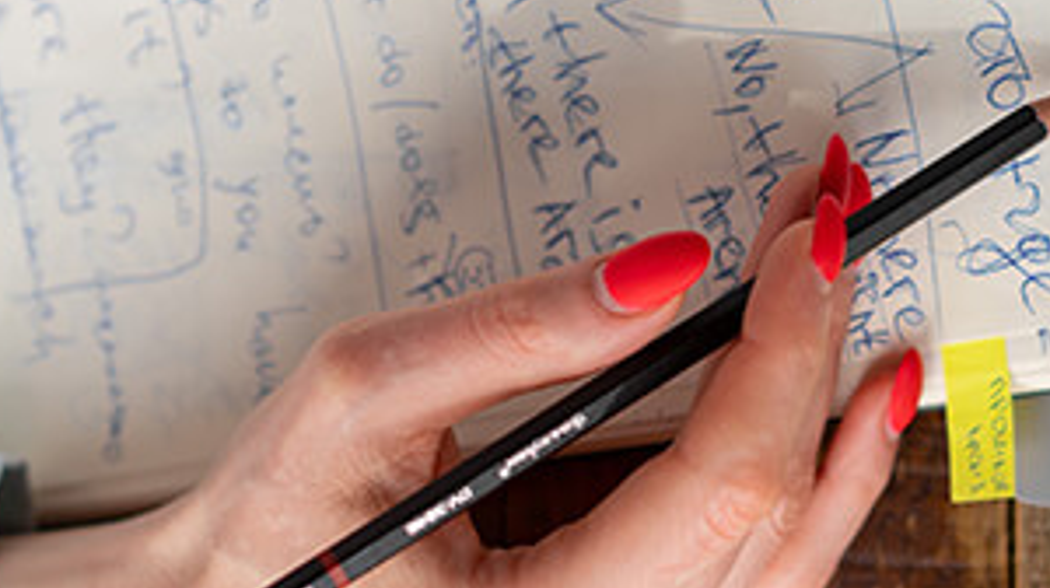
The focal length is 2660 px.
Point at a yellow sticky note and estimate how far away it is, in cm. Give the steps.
Pixel: (978, 421)
Edges: (974, 341), (981, 498)
Span in pixels = √((981 - 974)² + (498 - 341)²) = 157 px
True span ≈ 2.8 cm
Depth = focal length × true span / span in pixels = 2660 × 2.8 / 157 = 47.4 cm
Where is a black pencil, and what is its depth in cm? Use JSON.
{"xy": [635, 376], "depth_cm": 44.1}
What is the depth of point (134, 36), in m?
0.508
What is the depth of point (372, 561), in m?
0.435
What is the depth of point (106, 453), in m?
0.518
